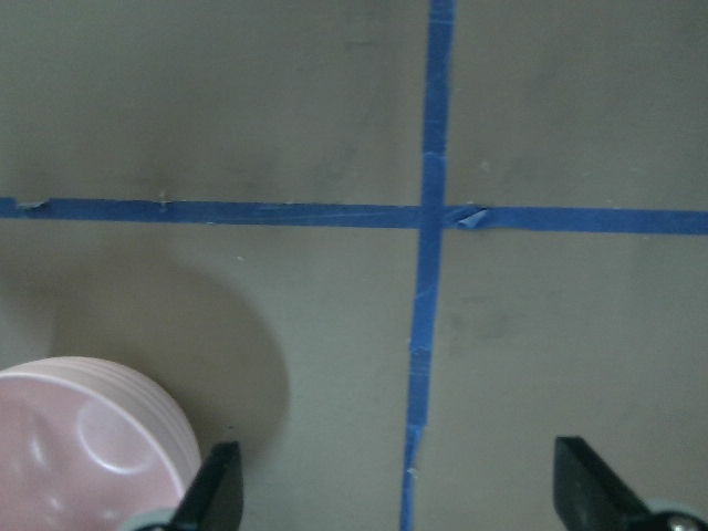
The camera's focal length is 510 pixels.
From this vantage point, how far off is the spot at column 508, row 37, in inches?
approx. 7.7 in
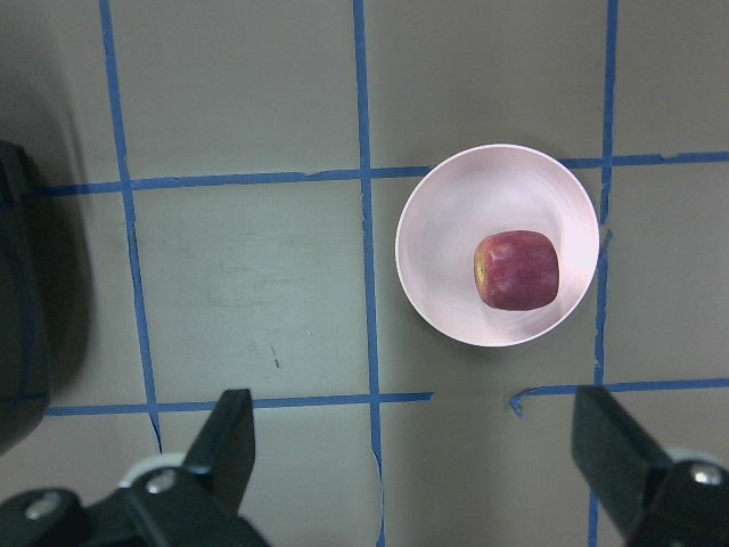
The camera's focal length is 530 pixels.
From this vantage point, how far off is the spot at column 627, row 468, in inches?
approx. 4.5 in
